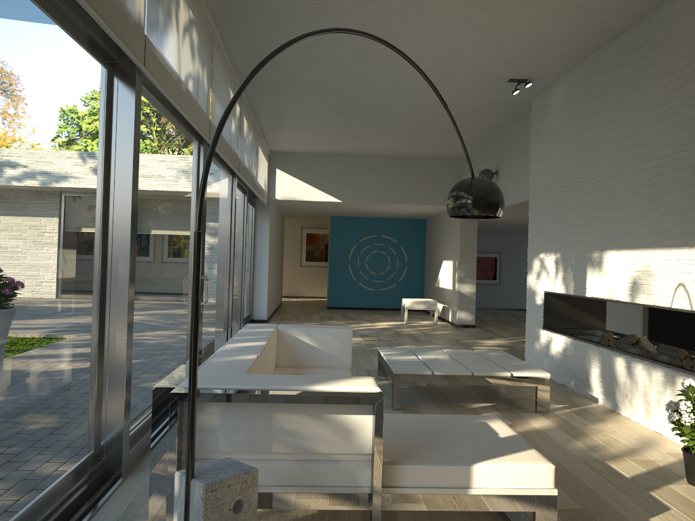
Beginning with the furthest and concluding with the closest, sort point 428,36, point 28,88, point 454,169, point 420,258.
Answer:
point 420,258
point 454,169
point 428,36
point 28,88

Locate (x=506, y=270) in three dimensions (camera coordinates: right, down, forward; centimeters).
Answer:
(410, 45, 1551)

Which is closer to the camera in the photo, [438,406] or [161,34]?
[161,34]

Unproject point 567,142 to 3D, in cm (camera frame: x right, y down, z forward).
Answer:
(215, -108, 589)

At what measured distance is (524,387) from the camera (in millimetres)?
5666

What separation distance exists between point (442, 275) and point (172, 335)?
8.68 meters

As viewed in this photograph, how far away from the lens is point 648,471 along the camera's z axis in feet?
11.1

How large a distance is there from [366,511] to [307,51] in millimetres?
4152

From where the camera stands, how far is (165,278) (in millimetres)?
3933

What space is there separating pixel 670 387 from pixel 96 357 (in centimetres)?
361

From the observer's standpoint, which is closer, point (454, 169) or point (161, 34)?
point (161, 34)

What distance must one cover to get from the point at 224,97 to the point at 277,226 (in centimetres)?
707

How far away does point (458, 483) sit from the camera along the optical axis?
2297 millimetres

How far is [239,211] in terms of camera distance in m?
8.26

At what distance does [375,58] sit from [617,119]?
7.24ft

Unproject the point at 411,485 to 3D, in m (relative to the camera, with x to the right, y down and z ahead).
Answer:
(0.24, 0.88, 2.29)

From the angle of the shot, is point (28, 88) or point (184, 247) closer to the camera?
point (28, 88)

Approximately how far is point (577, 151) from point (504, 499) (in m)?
4.14

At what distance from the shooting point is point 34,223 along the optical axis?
229cm

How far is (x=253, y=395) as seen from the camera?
7.13ft

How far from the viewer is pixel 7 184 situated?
6.82ft

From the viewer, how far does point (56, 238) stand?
8.16 ft

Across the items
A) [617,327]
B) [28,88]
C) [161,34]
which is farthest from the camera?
[617,327]
